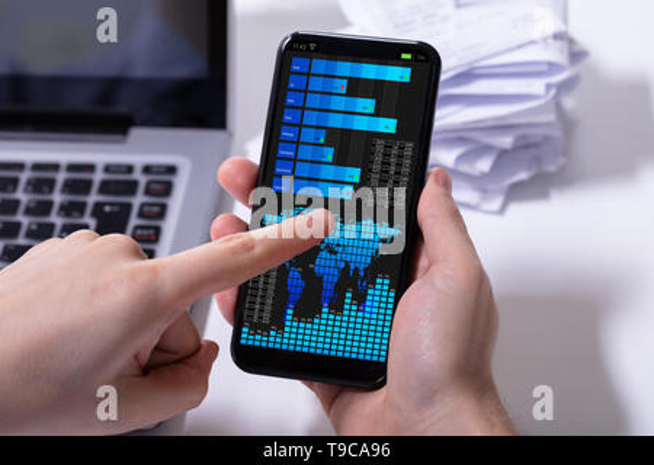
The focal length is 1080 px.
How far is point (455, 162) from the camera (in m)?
0.511
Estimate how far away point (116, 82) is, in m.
0.509
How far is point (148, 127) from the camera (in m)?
0.523
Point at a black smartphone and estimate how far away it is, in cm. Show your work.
Pixel: (365, 189)
Edge pixels: (310, 378), (368, 38)
Size in pixels = √((368 − 310)² + (378 − 38)²) = 345 px
True size ≈ 14.6 cm
Distance from the camera = focal length × true size / size in pixels = 1080 × 14.6 / 345 = 45.7 cm
